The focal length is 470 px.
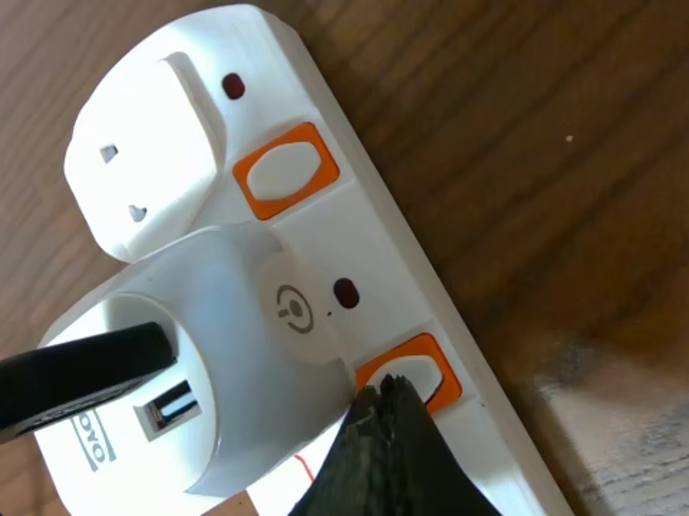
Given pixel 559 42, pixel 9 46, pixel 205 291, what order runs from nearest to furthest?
1. pixel 205 291
2. pixel 559 42
3. pixel 9 46

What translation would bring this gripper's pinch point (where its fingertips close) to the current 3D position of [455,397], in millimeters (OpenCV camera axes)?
(19, -4, 4)

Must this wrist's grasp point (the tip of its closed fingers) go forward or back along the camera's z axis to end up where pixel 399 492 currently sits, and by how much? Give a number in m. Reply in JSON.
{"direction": "back", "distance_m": 0.031}

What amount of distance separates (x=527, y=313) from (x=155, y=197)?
9.5 centimetres

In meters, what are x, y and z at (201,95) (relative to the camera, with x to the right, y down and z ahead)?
(-0.033, -0.038, 0.111)

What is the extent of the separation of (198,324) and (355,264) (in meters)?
0.04

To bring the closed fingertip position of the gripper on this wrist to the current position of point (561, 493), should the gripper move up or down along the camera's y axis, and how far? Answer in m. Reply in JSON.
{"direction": "down", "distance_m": 0.021}

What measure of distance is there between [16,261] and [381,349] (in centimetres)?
17.0

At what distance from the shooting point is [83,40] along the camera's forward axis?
0.536 feet

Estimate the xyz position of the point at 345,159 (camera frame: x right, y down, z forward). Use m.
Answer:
(0.000, -0.022, 0.105)

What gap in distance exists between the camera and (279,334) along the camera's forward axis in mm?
79

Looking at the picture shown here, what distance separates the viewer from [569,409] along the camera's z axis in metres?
0.11

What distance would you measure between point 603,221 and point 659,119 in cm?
2.3

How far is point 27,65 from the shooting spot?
17.8cm

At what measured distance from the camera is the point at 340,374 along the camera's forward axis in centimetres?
8.8

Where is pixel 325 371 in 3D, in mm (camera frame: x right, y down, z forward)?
(-3, 20, 84)

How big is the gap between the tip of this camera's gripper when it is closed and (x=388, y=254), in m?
0.04

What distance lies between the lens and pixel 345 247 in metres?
0.10

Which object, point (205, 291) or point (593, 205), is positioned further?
point (593, 205)

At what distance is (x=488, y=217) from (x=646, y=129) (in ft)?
0.12

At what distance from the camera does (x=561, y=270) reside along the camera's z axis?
10.4cm

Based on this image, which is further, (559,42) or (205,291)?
(559,42)

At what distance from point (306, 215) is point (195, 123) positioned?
3.3cm

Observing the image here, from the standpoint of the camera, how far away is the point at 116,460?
88mm

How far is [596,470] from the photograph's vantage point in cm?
10.5

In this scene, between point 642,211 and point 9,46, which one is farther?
point 9,46

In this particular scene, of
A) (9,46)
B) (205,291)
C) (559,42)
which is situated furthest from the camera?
(9,46)
